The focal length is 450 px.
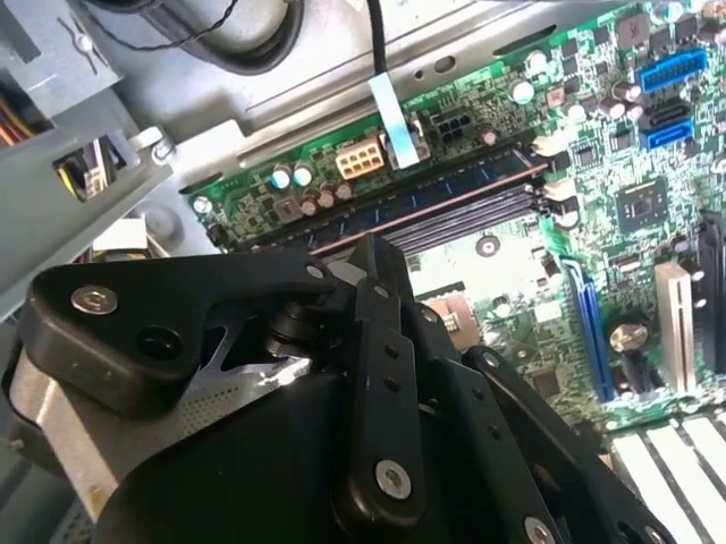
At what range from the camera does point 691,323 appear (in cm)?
22.4

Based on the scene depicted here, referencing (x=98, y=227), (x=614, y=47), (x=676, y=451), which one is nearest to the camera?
(x=98, y=227)

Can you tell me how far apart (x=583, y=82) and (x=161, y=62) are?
17.8cm

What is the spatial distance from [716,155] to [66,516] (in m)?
0.334

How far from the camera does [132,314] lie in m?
0.071

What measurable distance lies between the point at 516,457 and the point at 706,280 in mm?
203

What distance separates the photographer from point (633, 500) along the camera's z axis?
3.36 inches

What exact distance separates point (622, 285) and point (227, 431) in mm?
227

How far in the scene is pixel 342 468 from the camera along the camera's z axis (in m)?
0.064

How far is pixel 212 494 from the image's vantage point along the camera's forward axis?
0.057 meters

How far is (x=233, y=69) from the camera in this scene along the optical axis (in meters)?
0.187

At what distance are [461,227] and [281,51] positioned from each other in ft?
0.358

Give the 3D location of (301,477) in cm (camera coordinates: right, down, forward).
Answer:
(-0.9, 3.0, 6.5)

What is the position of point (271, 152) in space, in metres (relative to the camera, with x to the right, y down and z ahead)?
(-0.041, -0.054, 0.204)

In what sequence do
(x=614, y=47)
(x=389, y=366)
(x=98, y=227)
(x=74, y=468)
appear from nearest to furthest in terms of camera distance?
(x=74, y=468)
(x=389, y=366)
(x=98, y=227)
(x=614, y=47)

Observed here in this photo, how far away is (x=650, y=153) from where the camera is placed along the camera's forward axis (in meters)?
0.196

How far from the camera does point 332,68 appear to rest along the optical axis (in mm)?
194

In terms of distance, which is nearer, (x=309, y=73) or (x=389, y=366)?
(x=389, y=366)

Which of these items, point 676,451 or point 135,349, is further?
point 676,451

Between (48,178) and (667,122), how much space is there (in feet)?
0.759

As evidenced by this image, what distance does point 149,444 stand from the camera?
65 millimetres

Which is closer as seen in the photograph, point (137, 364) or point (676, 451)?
point (137, 364)

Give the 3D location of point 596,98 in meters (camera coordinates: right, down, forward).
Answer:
(0.096, -0.071, 0.182)
